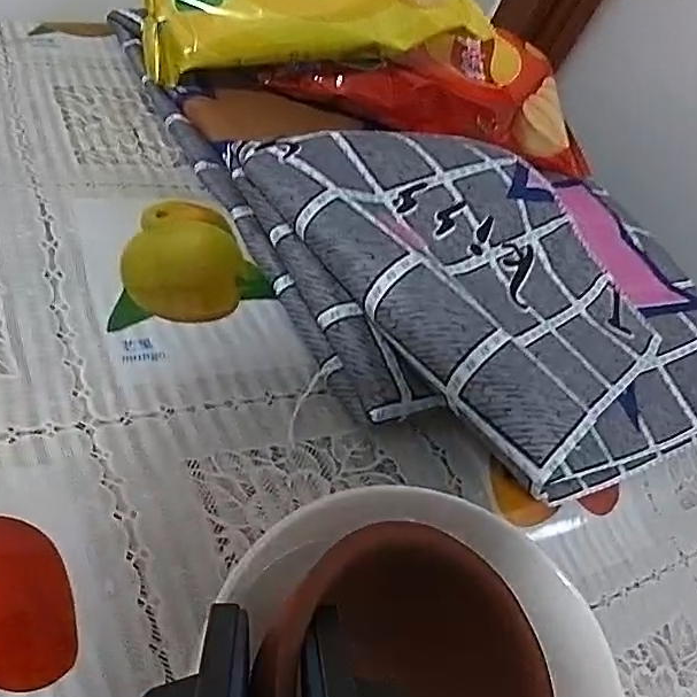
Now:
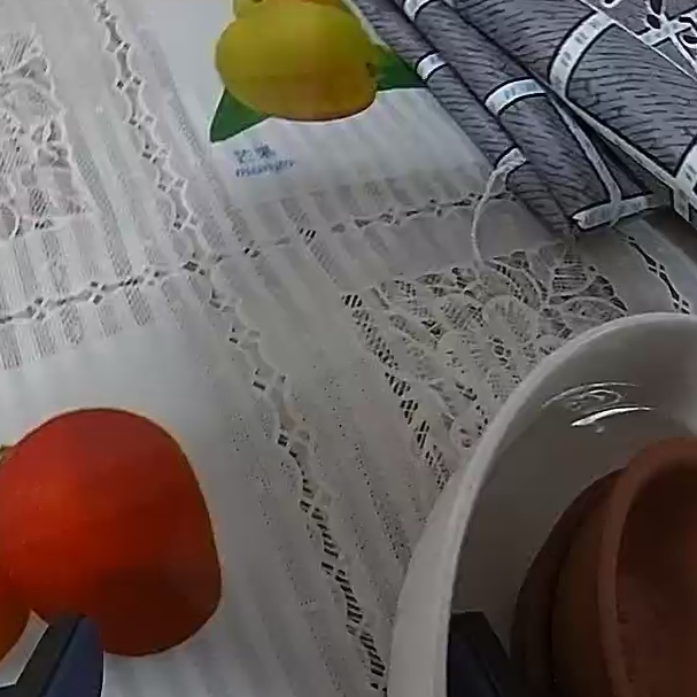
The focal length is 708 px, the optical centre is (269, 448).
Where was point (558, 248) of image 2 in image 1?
[357, 435]
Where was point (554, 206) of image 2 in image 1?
[357, 402]
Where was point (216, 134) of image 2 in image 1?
[112, 326]
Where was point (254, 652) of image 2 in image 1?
out of view
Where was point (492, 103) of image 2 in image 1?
[321, 321]
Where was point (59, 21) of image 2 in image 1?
[8, 210]
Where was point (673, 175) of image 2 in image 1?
[445, 384]
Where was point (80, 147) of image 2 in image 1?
[12, 322]
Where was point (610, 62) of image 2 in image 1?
[409, 296]
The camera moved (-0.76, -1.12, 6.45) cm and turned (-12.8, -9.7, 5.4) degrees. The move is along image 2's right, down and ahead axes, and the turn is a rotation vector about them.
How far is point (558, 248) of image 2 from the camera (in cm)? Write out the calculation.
Match in image 1: (357, 435)
Lens distortion: too large to triangulate
Estimated depth ≈ 18.0 cm
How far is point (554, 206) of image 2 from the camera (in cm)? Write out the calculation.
Match in image 1: (357, 402)
Lens distortion: too large to triangulate
Estimated depth ≈ 17.6 cm
